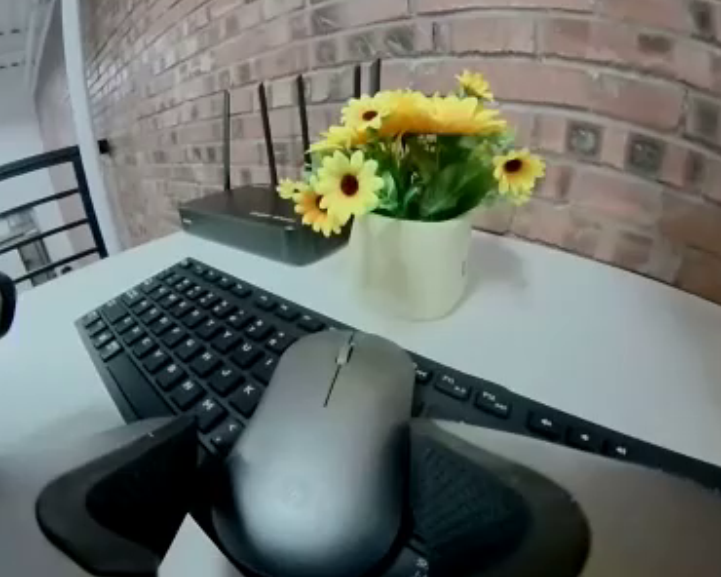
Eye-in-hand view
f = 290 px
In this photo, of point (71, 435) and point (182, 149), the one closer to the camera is point (71, 435).
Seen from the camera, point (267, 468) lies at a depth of 70 millimetres.
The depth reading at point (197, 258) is 318 millimetres.
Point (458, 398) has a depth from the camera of 132 millimetres.
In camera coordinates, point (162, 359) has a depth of 145 millimetres.
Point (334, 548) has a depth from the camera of 60 millimetres.
